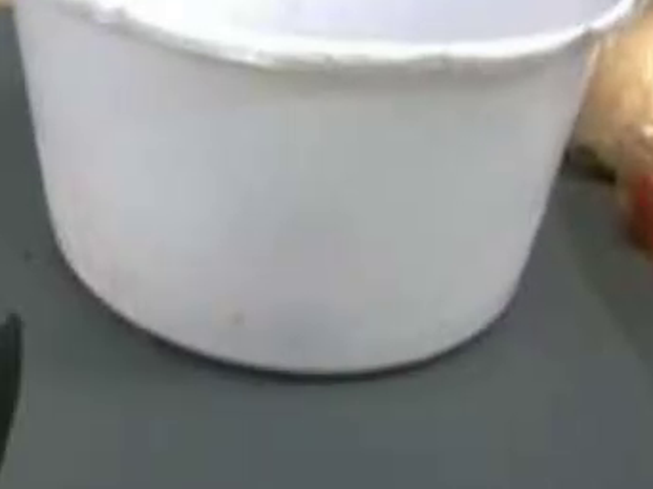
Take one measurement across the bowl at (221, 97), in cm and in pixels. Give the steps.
Physical size ≈ 18.1 cm
Endpoints: (22, 65), (561, 152)
Size in the image = √((561 - 22)² + (152 - 65)²) = 546 px
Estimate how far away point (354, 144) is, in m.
0.273
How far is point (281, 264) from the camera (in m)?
0.294
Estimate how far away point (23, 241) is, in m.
0.360
